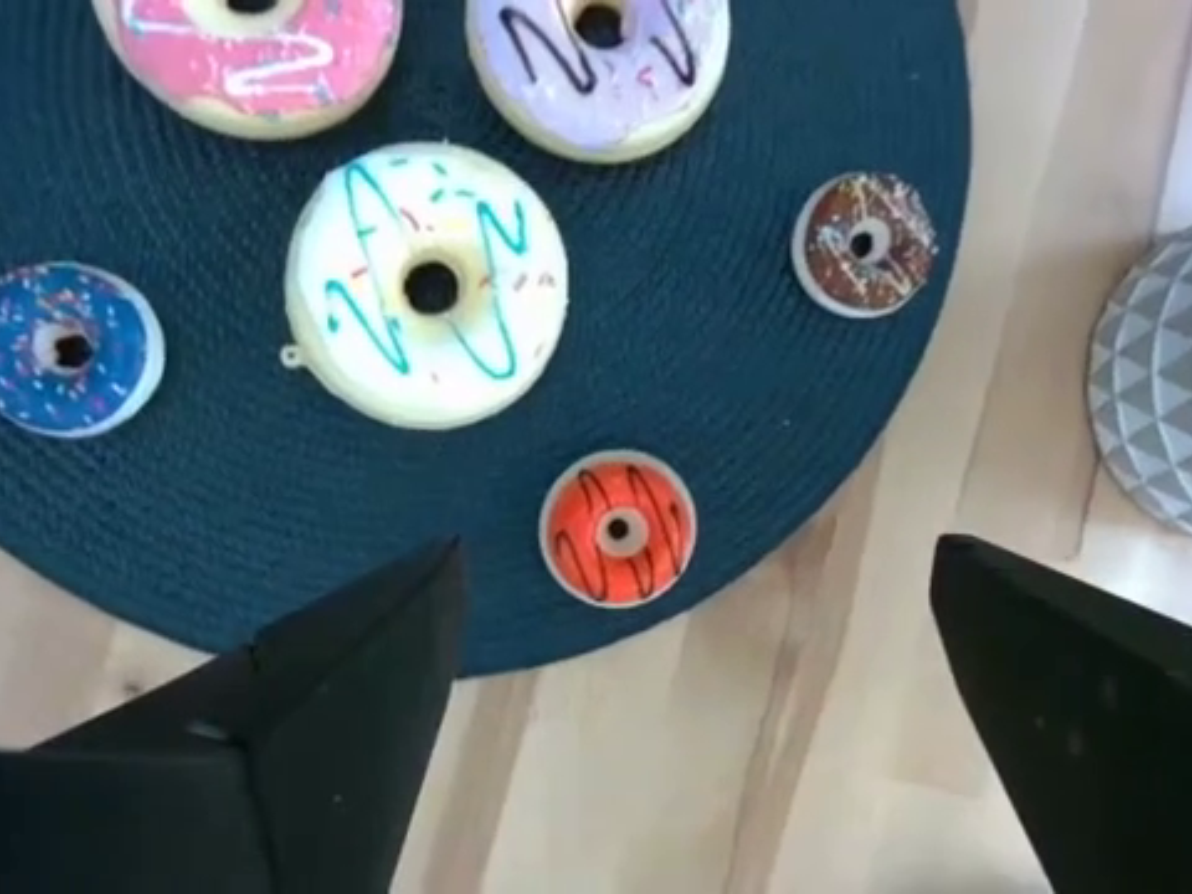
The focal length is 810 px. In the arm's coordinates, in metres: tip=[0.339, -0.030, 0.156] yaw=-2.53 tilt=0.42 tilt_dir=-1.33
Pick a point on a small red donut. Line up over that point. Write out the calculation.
Small red donut: at (622, 530)
Where the gripper would land: (597, 515)
Offset right in the image ≈ 0.008 m
Offset up in the image ≈ -0.004 m
Image right, in the arm's axes = (cos(yaw), sin(yaw)) = (cos(-2.53), sin(-2.53)) = (-0.819, -0.574)
Image up, in the arm's axes = (-sin(yaw), cos(yaw)) = (0.574, -0.819)
Move = offset right · image right + offset up · image up = 0.008 · (-0.819, -0.574) + (-0.004) · (0.574, -0.819) = (-0.009, -0.001) m
Target = tip + move = (0.339, -0.030) + (-0.009, -0.001) = (0.330, -0.031) m
Distance to move = √((-0.009)² + (-0.001)²) = 0.009 m
Lined up to begin with (within 0.02 m)? 0.009 < 0.02, so yes
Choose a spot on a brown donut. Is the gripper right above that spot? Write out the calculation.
Brown donut: at (865, 242)
Where the gripper would land: (597, 515)
Offset right in the image ≈ 0.090 m
Offset up in the image ≈ 0.091 m
Image right, in the arm's axes = (cos(yaw), sin(yaw)) = (cos(-2.53), sin(-2.53)) = (-0.819, -0.574)
Image up, in the arm's axes = (-sin(yaw), cos(yaw)) = (0.574, -0.819)
Move = offset right · image right + offset up · image up = 0.090 · (-0.819, -0.574) + 0.091 · (0.574, -0.819) = (-0.021, -0.126) m
Target = tip + move = (0.339, -0.030) + (-0.021, -0.126) = (0.318, -0.156) m
Distance to move = √((-0.021)² + (-0.126)²) = 0.128 m
Lined up (within 0.02 m)? 0.128 ≥ 0.02, so no
